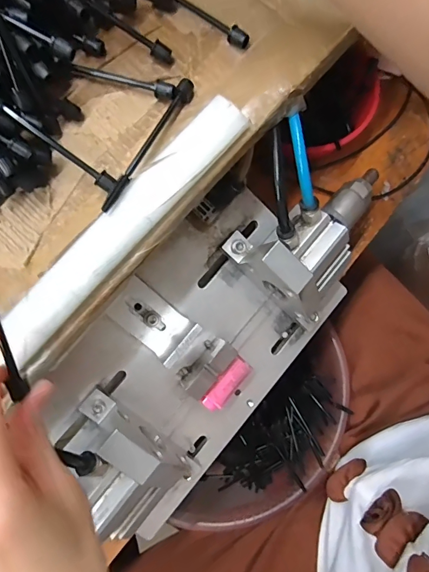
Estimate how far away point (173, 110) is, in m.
0.24
